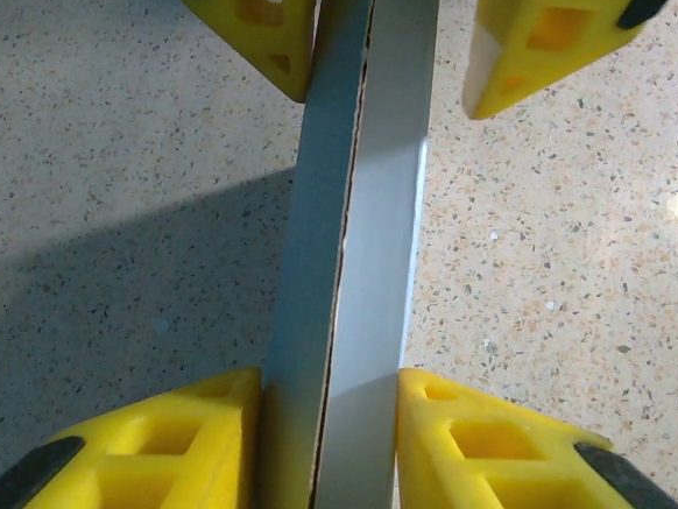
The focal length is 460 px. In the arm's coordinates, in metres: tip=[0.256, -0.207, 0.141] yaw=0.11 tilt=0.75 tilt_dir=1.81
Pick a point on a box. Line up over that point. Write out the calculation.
Box: at (361, 242)
Spot straight below the gripper: (326, 395)
Gap right in the picture ≈ 0.008 m
Gap up in the picture ≈ 0.029 m
Picture right, in the arm's axes = (cos(yaw), sin(yaw)) = (cos(0.11), sin(0.11)) = (0.994, 0.110)
Picture up, in the arm's axes = (-sin(yaw), cos(yaw)) = (-0.110, 0.994)
Move = gap right × picture right + gap up × picture up = 0.008 × (0.994, 0.110) + 0.029 × (-0.110, 0.994) = (0.005, 0.030) m
Goal = tip + move = (0.256, -0.207) + (0.005, 0.030) = (0.261, -0.177) m
Distance to move = √(0.005² + 0.030²) = 0.030 m
Lined up to begin with (within 0.02 m)? 0.030 ≥ 0.02, so no
